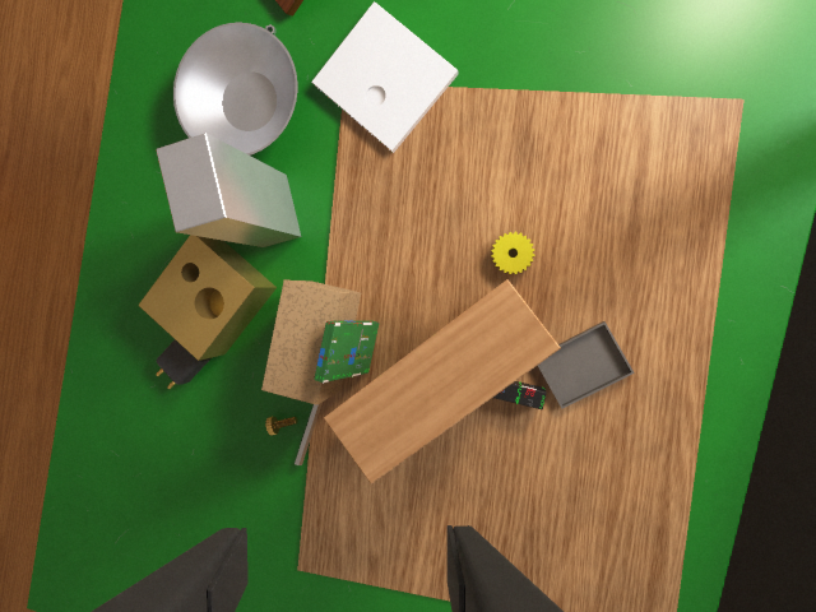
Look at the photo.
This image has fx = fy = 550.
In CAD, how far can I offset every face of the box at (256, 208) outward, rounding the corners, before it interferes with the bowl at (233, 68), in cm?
approx. 2 cm
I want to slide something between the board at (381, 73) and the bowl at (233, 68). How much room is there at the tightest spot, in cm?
approx. 2 cm
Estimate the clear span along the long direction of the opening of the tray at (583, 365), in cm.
approx. 7 cm
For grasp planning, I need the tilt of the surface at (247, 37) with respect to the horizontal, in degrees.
approx. 48°
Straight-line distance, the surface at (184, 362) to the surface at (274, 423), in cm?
approx. 12 cm
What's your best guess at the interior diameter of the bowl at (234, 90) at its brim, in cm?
approx. 13 cm
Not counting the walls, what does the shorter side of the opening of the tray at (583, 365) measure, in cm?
approx. 5 cm
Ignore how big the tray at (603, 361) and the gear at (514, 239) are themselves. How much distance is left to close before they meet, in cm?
approx. 8 cm
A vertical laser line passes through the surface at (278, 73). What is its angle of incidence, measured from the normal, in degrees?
approx. 39°
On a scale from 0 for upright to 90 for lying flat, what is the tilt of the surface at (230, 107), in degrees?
approx. 89°
